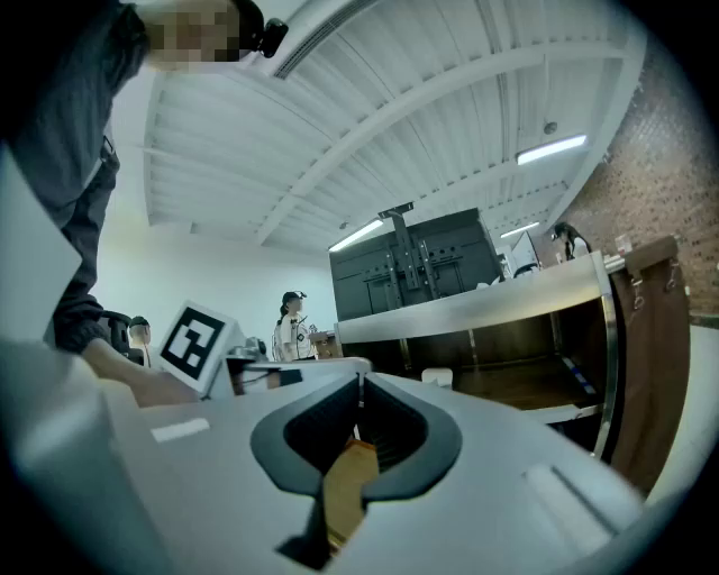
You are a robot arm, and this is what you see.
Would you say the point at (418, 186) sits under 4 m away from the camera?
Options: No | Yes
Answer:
Yes
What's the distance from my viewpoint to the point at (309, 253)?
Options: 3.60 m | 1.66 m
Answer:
3.60 m
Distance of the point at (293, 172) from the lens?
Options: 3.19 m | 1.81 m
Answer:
1.81 m
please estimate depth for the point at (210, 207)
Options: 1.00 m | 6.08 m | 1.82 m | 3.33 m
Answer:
1.82 m
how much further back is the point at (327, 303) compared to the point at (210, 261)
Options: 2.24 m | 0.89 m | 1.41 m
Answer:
1.41 m
